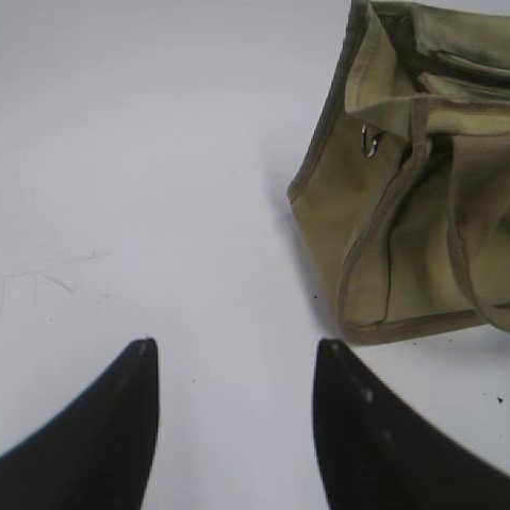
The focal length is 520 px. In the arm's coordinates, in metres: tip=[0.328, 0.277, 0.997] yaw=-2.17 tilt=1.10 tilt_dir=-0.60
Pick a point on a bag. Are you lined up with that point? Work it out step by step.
Bag: at (416, 223)
Going straight down, the gripper lands: below the picture
Gap right in the picture ~ 0.123 m
Gap up in the picture ~ 0.186 m
Picture right, in the arm's axes = (cos(yaw), sin(yaw)) = (cos(-2.17), sin(-2.17)) = (-0.564, -0.826)
Picture up, in the arm's axes = (-sin(yaw), cos(yaw)) = (0.826, -0.564)
Move = gap right * picture right + gap up * picture up = 0.123 * (-0.564, -0.826) + 0.186 * (0.826, -0.564) = (0.084, -0.207) m
Target = tip + move = (0.328, 0.277) + (0.084, -0.207) = (0.412, 0.070) m
Length of the move = sqrt(0.084**2 + (-0.207)**2) = 0.223 m
Lined up (within 0.02 m)? 0.223 >= 0.02, so no
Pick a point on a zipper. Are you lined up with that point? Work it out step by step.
Zipper: at (486, 72)
Going straight down, the gripper lands: below the picture
Gap right in the picture ~ 0.147 m
Gap up in the picture ~ 0.224 m
Picture right, in the arm's axes = (cos(yaw), sin(yaw)) = (cos(-2.17), sin(-2.17)) = (-0.564, -0.826)
Picture up, in the arm's axes = (-sin(yaw), cos(yaw)) = (0.826, -0.564)
Move = gap right * picture right + gap up * picture up = 0.147 * (-0.564, -0.826) + 0.224 * (0.826, -0.564) = (0.102, -0.248) m
Target = tip + move = (0.328, 0.277) + (0.102, -0.248) = (0.430, 0.029) m
Length of the move = sqrt(0.102**2 + (-0.248)**2) = 0.268 m
Lined up (within 0.02 m)? 0.268 >= 0.02, so no
